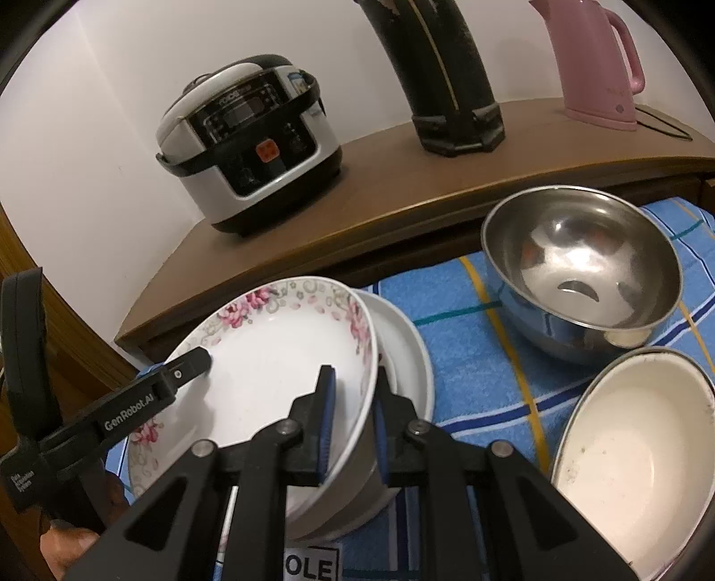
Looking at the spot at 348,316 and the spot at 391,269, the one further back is the spot at 391,269.
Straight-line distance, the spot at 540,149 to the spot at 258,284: 33.2 centimeters.
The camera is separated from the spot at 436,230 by 22.4 centimeters.
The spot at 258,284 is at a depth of 25.8 centimeters.
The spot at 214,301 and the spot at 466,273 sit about 25.1 centimeters from each other.
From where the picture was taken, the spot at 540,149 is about 20.2 centimeters away.
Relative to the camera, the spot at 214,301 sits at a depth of 27.5 centimeters.
